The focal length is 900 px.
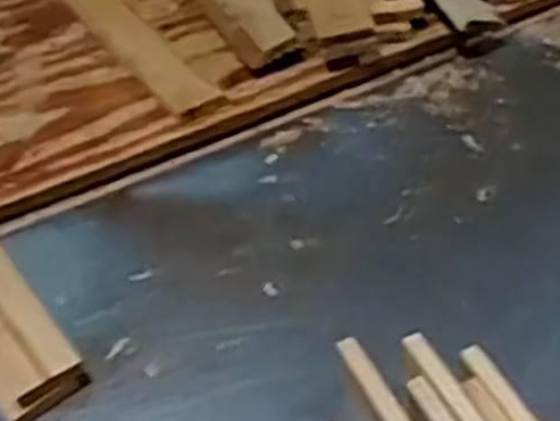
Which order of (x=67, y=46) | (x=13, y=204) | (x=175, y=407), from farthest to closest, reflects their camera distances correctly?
1. (x=67, y=46)
2. (x=13, y=204)
3. (x=175, y=407)

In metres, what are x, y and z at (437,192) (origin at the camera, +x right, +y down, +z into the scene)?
(0.151, -0.017, 0.852)

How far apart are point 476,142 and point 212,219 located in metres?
0.27

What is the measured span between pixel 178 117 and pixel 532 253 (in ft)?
1.29

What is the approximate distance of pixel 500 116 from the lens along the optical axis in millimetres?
913

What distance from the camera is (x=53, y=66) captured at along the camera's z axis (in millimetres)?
1071

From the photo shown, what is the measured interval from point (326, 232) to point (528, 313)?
0.684 feet

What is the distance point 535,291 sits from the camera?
2.439ft

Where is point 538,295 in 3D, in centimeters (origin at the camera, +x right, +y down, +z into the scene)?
(21.9, 7.1, 73.9)

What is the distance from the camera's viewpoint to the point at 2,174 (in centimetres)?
93.6

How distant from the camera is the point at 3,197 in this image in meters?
0.91

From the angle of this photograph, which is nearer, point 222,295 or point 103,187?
point 222,295

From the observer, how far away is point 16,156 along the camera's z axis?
3.132ft

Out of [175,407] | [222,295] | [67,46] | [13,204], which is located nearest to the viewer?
[175,407]

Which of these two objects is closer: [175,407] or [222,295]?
[175,407]

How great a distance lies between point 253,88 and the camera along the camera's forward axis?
3.271 ft

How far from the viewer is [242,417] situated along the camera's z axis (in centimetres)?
71.4

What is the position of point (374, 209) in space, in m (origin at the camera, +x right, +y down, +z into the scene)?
(0.090, 0.000, 0.852)

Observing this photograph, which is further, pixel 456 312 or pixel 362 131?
pixel 362 131

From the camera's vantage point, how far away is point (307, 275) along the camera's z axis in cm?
80.5

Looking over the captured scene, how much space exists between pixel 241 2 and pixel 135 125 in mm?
206

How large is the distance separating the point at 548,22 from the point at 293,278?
452 millimetres

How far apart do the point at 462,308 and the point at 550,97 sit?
0.30 m
